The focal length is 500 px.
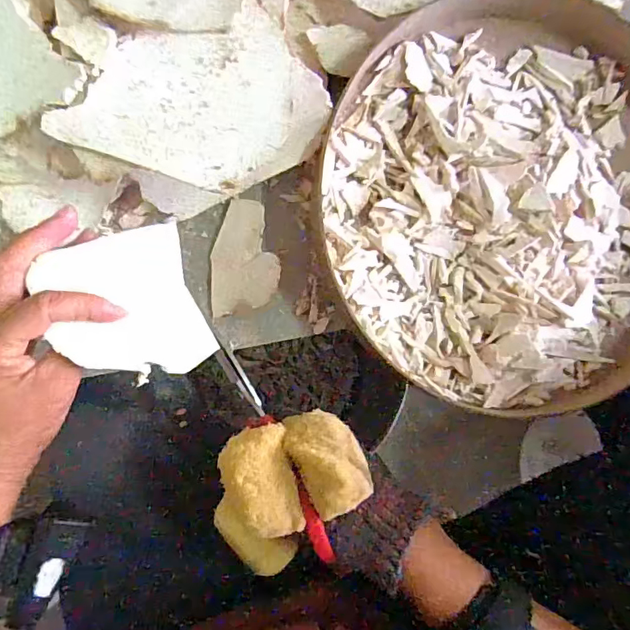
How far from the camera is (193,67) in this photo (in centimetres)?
29.6

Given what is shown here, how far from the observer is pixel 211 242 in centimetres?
37.7

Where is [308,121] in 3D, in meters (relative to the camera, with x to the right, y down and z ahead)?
(-0.005, -0.134, 0.351)

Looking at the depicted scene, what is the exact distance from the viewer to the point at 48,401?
27.8cm

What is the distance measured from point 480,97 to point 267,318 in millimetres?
232

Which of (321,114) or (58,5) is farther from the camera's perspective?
(321,114)

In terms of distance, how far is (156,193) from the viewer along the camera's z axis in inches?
14.11

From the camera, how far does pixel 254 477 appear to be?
0.259 meters

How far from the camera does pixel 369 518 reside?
285 millimetres

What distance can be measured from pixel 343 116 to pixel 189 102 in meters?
0.126

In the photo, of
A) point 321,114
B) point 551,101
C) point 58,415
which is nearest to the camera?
point 58,415

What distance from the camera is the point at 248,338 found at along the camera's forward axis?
37.6 centimetres

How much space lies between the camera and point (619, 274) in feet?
1.325

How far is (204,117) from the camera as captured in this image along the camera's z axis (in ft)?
0.980

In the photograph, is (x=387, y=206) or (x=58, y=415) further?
(x=387, y=206)

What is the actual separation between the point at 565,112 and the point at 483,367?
21.2 centimetres

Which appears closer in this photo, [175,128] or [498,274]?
[175,128]

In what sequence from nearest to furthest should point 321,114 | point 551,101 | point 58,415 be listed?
1. point 58,415
2. point 321,114
3. point 551,101

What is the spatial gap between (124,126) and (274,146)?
3.53 inches

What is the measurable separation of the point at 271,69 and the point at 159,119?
0.073 meters

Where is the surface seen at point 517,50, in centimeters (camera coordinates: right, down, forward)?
(15.6, -20.4, 40.0)

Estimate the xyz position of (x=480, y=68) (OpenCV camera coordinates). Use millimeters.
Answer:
(126, -187, 392)

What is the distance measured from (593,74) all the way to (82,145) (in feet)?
1.262
